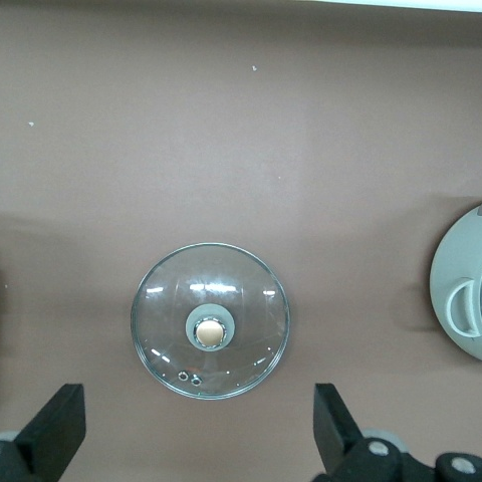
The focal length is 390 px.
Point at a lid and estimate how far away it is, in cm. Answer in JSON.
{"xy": [209, 316], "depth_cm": 54.6}
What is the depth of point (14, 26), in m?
0.56
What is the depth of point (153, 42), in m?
0.57
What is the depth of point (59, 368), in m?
0.59
